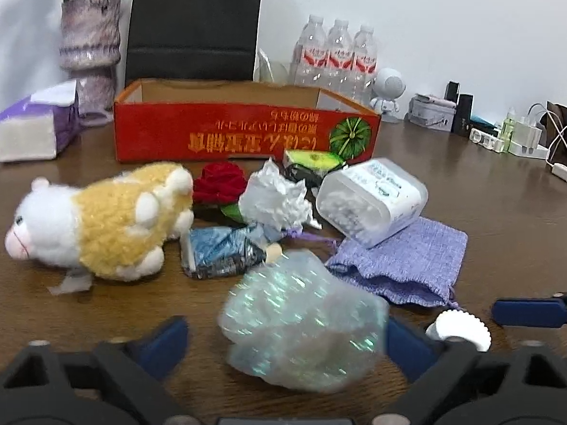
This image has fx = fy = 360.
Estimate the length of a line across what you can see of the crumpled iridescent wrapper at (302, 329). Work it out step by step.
Physical size ≈ 5.2 cm
Endpoints: (267, 383), (336, 277)
Size in the image = √((336 − 267)² + (383 − 277)²) = 126 px
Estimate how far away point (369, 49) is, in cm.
74.6
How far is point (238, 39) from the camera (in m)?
0.613
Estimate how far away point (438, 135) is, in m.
0.767
